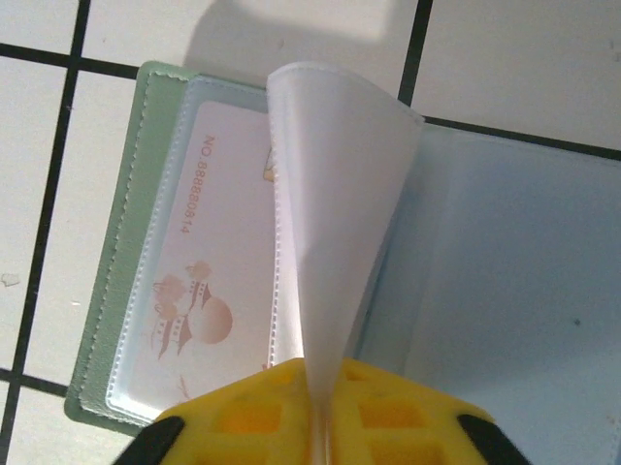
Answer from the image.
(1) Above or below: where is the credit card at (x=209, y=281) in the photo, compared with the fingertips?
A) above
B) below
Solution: A
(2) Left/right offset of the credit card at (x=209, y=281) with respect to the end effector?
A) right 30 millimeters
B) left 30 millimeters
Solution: B
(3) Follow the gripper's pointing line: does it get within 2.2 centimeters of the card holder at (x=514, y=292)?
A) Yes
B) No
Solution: B
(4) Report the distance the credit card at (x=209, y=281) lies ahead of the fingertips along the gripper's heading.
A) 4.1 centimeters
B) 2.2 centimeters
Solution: B
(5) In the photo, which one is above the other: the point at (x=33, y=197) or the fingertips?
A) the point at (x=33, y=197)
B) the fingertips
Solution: A
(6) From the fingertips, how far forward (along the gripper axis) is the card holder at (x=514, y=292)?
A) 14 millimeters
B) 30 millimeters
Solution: A
